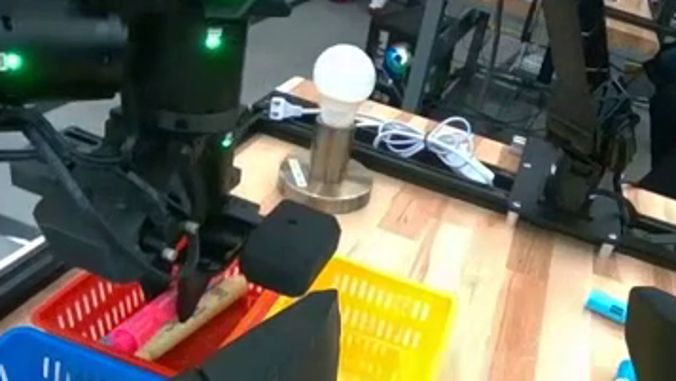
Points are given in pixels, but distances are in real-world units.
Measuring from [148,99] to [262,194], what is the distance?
317 mm

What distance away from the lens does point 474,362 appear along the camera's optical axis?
18.43 inches

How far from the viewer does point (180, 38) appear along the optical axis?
0.31 m

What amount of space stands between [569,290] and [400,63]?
6.610 ft

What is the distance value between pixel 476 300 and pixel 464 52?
2.56m

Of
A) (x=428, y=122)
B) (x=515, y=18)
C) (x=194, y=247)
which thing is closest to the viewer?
(x=194, y=247)

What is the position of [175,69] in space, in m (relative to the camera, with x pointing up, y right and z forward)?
(0.058, -0.077, 0.314)

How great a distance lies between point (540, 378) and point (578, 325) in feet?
0.29

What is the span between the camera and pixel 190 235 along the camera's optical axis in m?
0.35

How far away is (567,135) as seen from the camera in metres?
0.59

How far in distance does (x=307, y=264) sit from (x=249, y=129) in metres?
0.40

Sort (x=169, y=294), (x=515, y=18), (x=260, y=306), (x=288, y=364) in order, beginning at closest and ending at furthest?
(x=288, y=364) < (x=169, y=294) < (x=260, y=306) < (x=515, y=18)

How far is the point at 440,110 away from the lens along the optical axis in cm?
259.4

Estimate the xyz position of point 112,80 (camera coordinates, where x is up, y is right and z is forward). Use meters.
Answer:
(0.050, -0.102, 0.303)

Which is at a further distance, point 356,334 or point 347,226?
point 347,226

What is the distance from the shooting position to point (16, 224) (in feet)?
6.33

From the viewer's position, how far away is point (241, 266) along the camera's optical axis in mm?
353

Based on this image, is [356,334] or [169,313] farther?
[356,334]

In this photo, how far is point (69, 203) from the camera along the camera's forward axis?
31.3cm

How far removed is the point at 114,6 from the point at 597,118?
43.3 cm

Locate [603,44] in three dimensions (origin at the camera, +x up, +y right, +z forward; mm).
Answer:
(127, 229, 506)

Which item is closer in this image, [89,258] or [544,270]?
[89,258]

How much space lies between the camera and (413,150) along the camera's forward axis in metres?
0.72
